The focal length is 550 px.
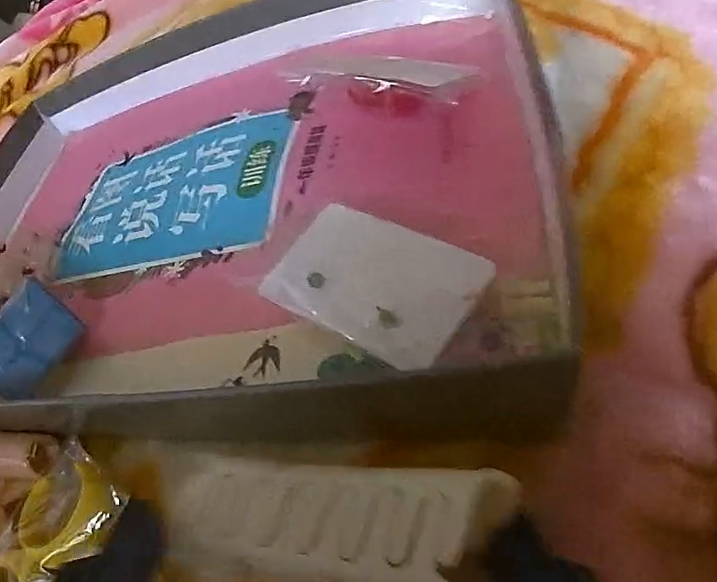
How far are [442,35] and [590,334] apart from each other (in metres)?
0.175

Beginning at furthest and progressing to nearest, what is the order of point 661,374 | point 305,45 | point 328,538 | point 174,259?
point 305,45
point 174,259
point 661,374
point 328,538

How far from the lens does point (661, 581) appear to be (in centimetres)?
9.4

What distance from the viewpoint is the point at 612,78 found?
0.632ft

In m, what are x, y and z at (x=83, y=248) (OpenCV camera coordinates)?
(-0.127, -0.023, 0.233)

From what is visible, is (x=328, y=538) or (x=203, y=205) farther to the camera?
(x=203, y=205)

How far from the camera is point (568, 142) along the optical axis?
18.2 cm

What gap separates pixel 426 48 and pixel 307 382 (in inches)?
7.61

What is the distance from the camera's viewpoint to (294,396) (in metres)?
0.114

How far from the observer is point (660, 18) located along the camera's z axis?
205mm

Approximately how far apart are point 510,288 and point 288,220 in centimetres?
8.6

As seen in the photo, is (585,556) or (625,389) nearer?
(585,556)

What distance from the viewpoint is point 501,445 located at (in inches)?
5.03

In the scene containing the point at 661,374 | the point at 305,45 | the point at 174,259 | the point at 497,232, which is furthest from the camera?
the point at 305,45

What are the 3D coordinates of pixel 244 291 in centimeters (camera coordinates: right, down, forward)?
(-3.8, 0.0, 18.2)

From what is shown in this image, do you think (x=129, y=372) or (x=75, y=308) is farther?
(x=75, y=308)

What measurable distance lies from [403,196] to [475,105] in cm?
5.6

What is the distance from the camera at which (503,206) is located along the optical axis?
16.7 centimetres

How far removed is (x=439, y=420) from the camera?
12.2 cm

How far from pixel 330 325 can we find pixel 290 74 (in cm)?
17.0

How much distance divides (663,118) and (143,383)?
0.682 ft

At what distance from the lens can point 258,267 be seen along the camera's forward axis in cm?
18.8

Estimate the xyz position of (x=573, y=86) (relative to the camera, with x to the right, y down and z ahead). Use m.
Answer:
(0.086, -0.084, 0.197)
